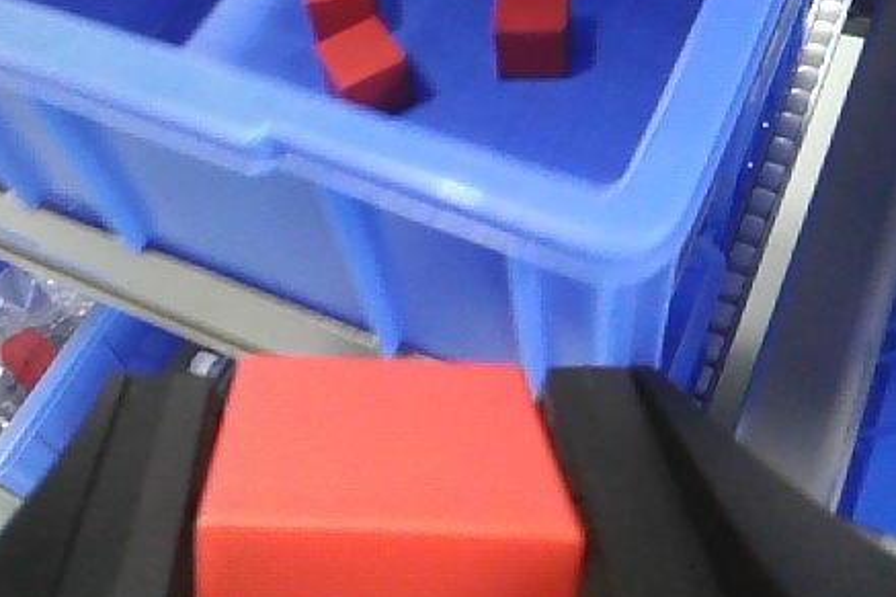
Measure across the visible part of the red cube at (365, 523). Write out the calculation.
Actual size ≈ 3.3 cm
Edge pixels: (197, 523), (579, 523)
Size in pixels = 579 - 197 = 382 px
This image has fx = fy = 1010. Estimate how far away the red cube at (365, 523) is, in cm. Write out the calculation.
Depth = focal length * actual size / size in pixels = 1010 * 3.3 / 382 = 8.7 cm
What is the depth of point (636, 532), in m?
0.085
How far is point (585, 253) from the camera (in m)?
0.267
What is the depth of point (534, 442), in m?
0.100
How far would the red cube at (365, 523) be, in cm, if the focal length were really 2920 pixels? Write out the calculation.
Depth = focal length * actual size / size in pixels = 2920 * 3.3 / 382 = 25.2 cm
